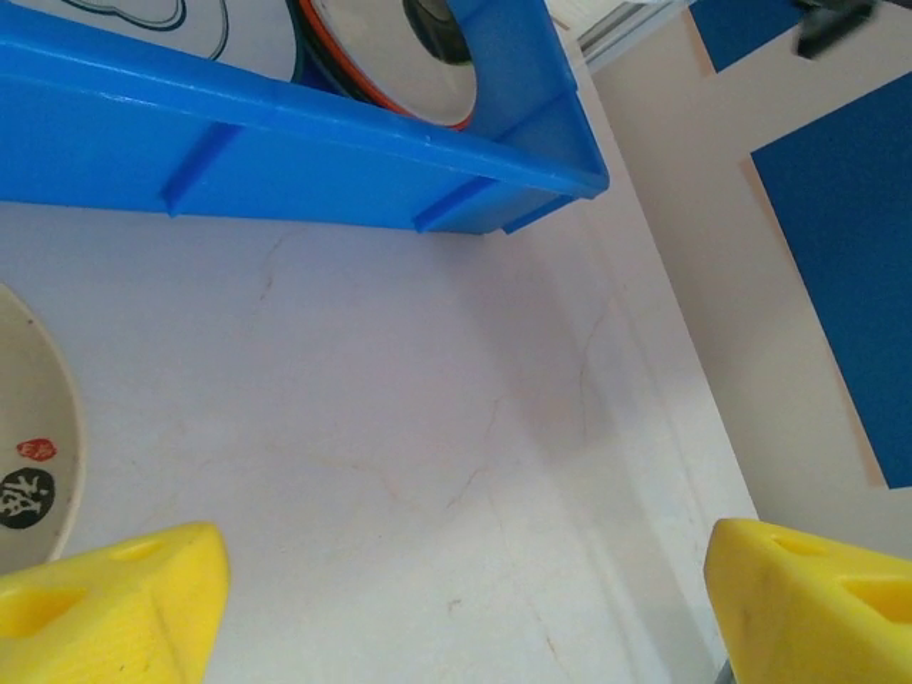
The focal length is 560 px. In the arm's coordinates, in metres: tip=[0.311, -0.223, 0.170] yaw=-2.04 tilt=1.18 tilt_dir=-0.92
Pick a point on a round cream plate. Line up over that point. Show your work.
Round cream plate: pixel (26, 470)
Going straight down, the gripper lands at: (138, 609)
Gap right in the picture ≈ -0.046 m
Gap up in the picture ≈ 0.035 m
Picture right, in the arm's axes = (cos(yaw), sin(yaw)) = (cos(-2.04), sin(-2.04)) = (-0.452, -0.892)
Picture up, in the arm's axes = (-sin(yaw), cos(yaw)) = (0.892, -0.452)
Move = gap right × picture right + gap up × picture up = -0.046 × (-0.452, -0.892) + 0.035 × (0.892, -0.452) = (0.052, 0.025) m
Target = tip + move = (0.311, -0.223) + (0.052, 0.025) = (0.363, -0.198) m
Length of the move = √(0.052² + 0.025²) = 0.058 m
Lined up before the move (within 0.02 m)? 0.058 ≥ 0.02, so no
